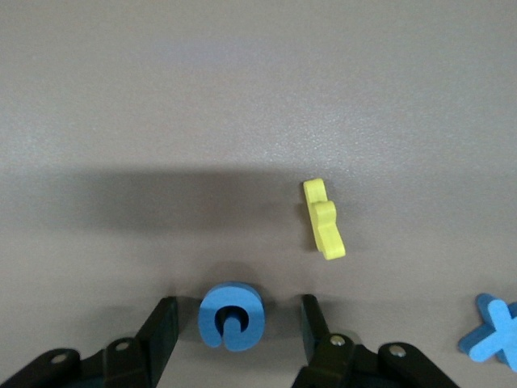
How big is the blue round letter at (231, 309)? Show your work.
True span: about 3.1 cm
Opposite edges: (231, 282), (231, 351)
Span in pixels = 351 - 282 = 69 px
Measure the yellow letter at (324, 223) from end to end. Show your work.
True span: about 3.6 cm
Opposite edges: (314, 178), (333, 259)
Span in pixels = sqrt((333 - 314)^2 + (259 - 178)^2) = 83 px
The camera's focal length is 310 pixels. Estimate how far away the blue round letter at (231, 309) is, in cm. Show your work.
Distance = focal length * true span / span in pixels = 310 * 3.1 / 69 = 13.9 cm
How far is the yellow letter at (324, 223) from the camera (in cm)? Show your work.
Distance = focal length * true span / span in pixels = 310 * 3.6 / 83 = 13.4 cm
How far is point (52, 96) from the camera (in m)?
0.142
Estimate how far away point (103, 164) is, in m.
0.145
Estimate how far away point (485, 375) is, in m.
0.156
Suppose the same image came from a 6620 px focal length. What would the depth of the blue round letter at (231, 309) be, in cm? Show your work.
Distance = focal length * true span / span in pixels = 6620 * 3.1 / 69 = 297.4 cm
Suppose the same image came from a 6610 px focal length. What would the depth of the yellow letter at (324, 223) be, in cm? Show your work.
Distance = focal length * true span / span in pixels = 6610 * 3.6 / 83 = 286.7 cm
